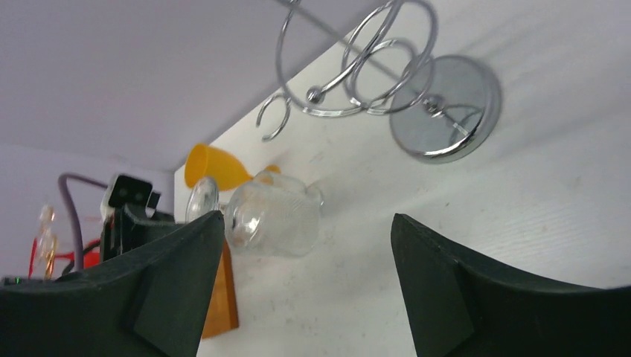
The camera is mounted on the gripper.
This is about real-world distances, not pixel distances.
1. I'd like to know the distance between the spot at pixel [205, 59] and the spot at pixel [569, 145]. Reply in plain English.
The distance is about 23.3 inches.
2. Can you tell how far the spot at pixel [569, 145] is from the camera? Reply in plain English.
Somewhere near 13.1 inches.
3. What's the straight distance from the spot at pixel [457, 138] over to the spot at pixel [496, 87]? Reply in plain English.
I get 3.0 inches.
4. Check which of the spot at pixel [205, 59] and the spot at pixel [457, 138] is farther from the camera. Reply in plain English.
It's the spot at pixel [205, 59].
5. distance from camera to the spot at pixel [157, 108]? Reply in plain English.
Roughly 28.8 inches.
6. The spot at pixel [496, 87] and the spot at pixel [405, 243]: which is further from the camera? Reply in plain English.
The spot at pixel [496, 87] is further away.
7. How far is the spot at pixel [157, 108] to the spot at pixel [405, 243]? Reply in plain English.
Straight line: 29.2 inches.
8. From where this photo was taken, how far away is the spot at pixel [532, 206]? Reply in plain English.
About 13.6 inches from the camera.
